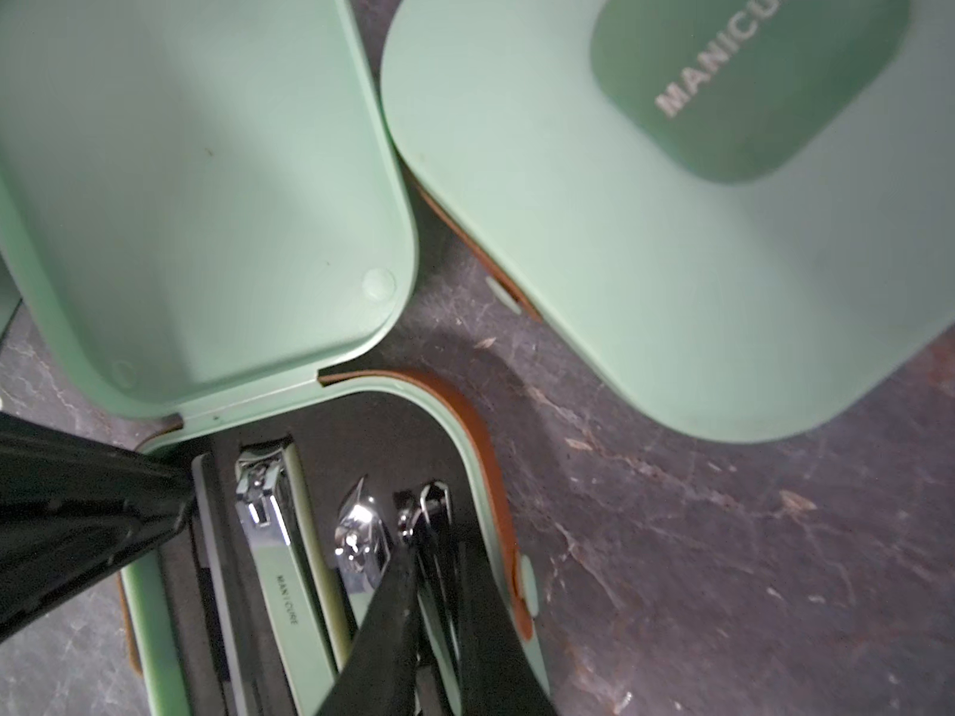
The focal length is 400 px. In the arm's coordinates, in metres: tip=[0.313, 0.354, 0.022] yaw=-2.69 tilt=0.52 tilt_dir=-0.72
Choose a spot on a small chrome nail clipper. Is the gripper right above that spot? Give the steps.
Small chrome nail clipper: at (430, 509)
Spot straight below the gripper: (445, 571)
Error right in the image ≈ -0.005 m
Error up in the image ≈ 0.013 m
Image right, in the arm's axes = (cos(yaw), sin(yaw)) = (cos(-2.69), sin(-2.69)) = (-0.900, -0.436)
Image up, in the arm's axes = (-sin(yaw), cos(yaw)) = (0.436, -0.900)
Move = error right · image right + error up · image up = -0.005 · (-0.900, -0.436) + 0.013 · (0.436, -0.900) = (0.010, -0.010) m
Goal = tip + move = (0.313, 0.354) + (0.010, -0.010) = (0.323, 0.344) m
Length of the move = √(0.010² + (-0.010)²) = 0.014 m
Lined up (within 0.02 m)? 0.014 < 0.02, so yes
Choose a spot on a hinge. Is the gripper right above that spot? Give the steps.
Hinge: at (249, 401)
Spot straight below the gripper: (445, 571)
Error right in the image ≈ -0.053 m
Error up in the image ≈ 0.037 m
Image right, in the arm's axes = (cos(yaw), sin(yaw)) = (cos(-2.69), sin(-2.69)) = (-0.900, -0.436)
Image up, in the arm's axes = (-sin(yaw), cos(yaw)) = (0.436, -0.900)
Move = error right · image right + error up · image up = -0.053 · (-0.900, -0.436) + 0.037 · (0.436, -0.900) = (0.064, -0.010) m
Goal = tip + move = (0.313, 0.354) + (0.064, -0.010) = (0.377, 0.344) m
Length of the move = √(0.064² + (-0.010)²) = 0.065 m
Lined up (within 0.02 m)? 0.065 ≥ 0.02, so no
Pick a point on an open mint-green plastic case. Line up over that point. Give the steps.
Open mint-green plastic case: at (172, 185)
Spot straight below the gripper: (445, 571)
Error right in the image ≈ -0.067 m
Error up in the image ≈ 0.088 m
Image right, in the arm's axes = (cos(yaw), sin(yaw)) = (cos(-2.69), sin(-2.69)) = (-0.900, -0.436)
Image up, in the arm's axes = (-sin(yaw), cos(yaw)) = (0.436, -0.900)
Move = error right · image right + error up · image up = -0.067 · (-0.900, -0.436) + 0.088 · (0.436, -0.900) = (0.099, -0.050) m
Goal = tip + move = (0.313, 0.354) + (0.099, -0.050) = (0.412, 0.304) m
Length of the move = √(0.099² + (-0.050)²) = 0.111 m
Lined up before moving (within 0.02 m)? 0.111 ≥ 0.02, so no
